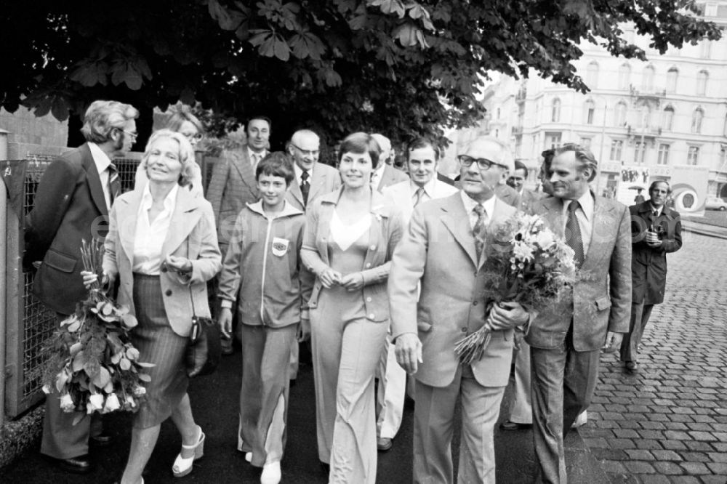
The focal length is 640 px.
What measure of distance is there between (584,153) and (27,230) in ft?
11.9

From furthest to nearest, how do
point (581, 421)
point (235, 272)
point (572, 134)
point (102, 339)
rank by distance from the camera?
1. point (572, 134)
2. point (581, 421)
3. point (235, 272)
4. point (102, 339)

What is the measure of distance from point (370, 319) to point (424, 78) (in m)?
7.18

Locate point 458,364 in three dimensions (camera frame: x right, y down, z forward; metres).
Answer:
(0.53, 0.69, 3.60)

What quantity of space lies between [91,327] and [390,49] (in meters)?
5.14

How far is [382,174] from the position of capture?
675cm

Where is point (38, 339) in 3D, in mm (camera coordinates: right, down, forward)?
(-2431, 732, 4820)

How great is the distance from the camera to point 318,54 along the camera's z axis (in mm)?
6242

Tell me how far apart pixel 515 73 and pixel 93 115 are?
26.8ft

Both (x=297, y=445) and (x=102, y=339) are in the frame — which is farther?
(x=297, y=445)

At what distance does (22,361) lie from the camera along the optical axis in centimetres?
456

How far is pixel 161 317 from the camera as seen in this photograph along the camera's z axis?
12.8 feet

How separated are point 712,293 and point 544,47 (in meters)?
6.76

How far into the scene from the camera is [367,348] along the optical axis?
13.1ft

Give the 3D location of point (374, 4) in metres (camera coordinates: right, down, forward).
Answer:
(0.10, -2.04, 5.52)

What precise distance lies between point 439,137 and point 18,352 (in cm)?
1220

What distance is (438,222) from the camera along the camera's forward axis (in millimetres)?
3650

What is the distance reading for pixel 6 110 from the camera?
7.30 metres

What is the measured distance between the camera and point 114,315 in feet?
12.0

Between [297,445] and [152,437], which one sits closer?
[152,437]

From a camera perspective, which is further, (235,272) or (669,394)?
(669,394)

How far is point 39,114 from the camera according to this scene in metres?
6.38

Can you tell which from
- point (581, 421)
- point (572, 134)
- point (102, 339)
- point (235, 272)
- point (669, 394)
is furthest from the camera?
point (572, 134)
